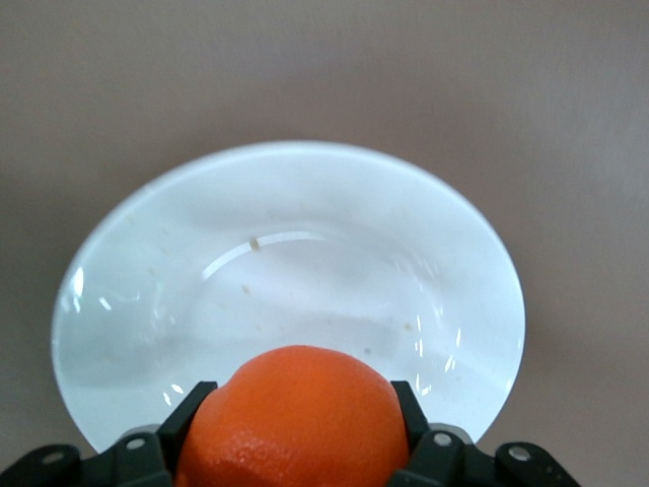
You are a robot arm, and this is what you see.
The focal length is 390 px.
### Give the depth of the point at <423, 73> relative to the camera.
17.7 cm.

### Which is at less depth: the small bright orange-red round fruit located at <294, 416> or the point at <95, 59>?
The small bright orange-red round fruit located at <294, 416>.

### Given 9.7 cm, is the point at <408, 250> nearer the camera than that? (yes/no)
No.

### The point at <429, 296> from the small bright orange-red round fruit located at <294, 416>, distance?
12.1 cm.

